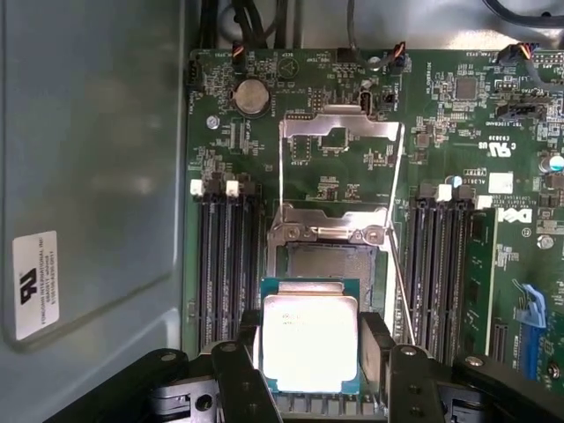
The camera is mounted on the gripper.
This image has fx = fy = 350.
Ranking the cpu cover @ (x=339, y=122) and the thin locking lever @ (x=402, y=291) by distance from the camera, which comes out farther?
thin locking lever
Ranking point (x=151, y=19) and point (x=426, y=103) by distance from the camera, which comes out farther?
point (x=426, y=103)
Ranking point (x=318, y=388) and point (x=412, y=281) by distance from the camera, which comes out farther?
point (x=412, y=281)
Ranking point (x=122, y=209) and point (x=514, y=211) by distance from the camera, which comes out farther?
point (x=514, y=211)
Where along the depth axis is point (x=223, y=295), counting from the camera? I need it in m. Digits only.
0.212
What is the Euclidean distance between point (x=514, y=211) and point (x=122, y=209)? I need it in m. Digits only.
0.207
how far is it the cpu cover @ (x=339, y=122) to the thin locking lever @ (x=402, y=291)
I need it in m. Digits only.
0.104
